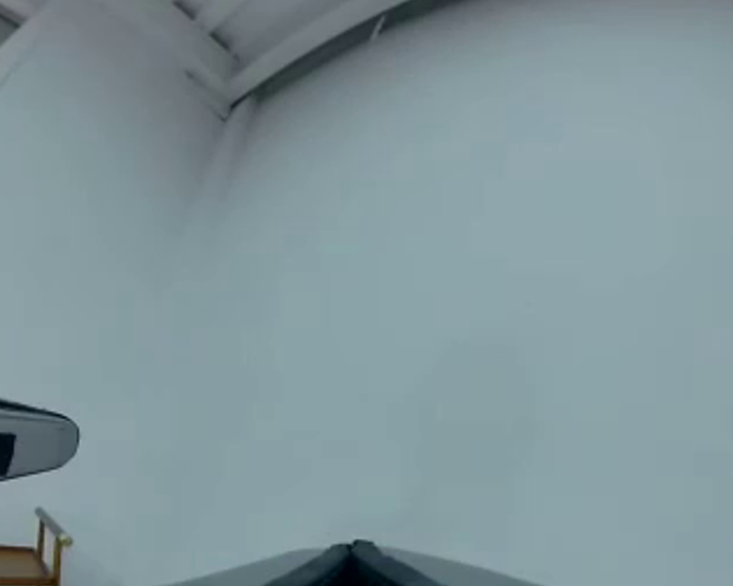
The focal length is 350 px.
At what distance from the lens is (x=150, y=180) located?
1231mm

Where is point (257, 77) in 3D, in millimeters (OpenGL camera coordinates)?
(-480, 989, -1487)

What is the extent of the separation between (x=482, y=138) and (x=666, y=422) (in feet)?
2.20

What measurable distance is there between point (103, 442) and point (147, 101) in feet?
4.33

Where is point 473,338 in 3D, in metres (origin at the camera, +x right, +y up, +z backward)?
(0.181, -0.073, -0.577)

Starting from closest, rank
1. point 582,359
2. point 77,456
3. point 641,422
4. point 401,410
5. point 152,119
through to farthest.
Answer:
1. point 641,422
2. point 582,359
3. point 401,410
4. point 77,456
5. point 152,119

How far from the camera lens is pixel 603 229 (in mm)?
544

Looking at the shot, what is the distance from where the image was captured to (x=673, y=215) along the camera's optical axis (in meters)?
0.49

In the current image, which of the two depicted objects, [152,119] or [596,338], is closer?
[596,338]

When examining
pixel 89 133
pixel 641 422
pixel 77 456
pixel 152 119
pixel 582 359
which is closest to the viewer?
pixel 641 422

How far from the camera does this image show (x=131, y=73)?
120.6 centimetres

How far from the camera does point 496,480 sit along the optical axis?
451 millimetres

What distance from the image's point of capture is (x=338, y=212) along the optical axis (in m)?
0.91

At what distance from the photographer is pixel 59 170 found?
3.111 feet

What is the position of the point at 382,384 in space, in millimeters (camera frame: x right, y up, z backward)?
(30, -167, -624)

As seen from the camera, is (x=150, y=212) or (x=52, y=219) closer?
(x=52, y=219)

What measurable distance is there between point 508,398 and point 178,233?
1302 mm

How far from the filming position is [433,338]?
61.5cm

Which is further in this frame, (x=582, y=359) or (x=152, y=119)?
(x=152, y=119)

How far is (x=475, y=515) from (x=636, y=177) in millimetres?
643

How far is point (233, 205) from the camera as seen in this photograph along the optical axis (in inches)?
49.18

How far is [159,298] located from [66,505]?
76.7 cm

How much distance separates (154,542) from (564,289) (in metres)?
1.20
